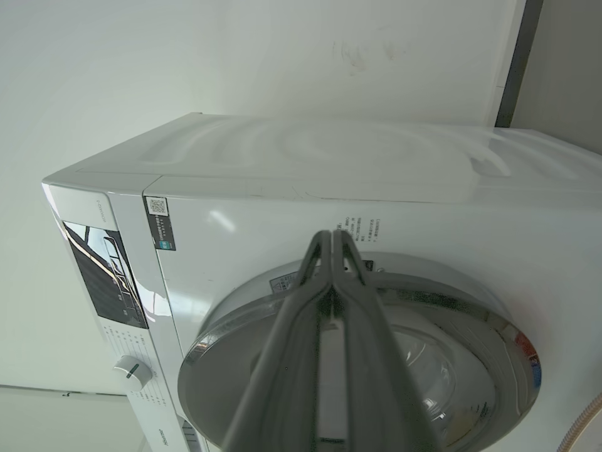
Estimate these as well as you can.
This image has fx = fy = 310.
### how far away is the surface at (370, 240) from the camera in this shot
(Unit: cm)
34.1

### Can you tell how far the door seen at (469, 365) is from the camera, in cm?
37.1

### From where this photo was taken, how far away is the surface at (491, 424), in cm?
42.9

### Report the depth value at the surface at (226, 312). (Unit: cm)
36.2

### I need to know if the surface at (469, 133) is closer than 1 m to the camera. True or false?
True

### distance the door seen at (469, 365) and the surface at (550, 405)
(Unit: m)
0.258

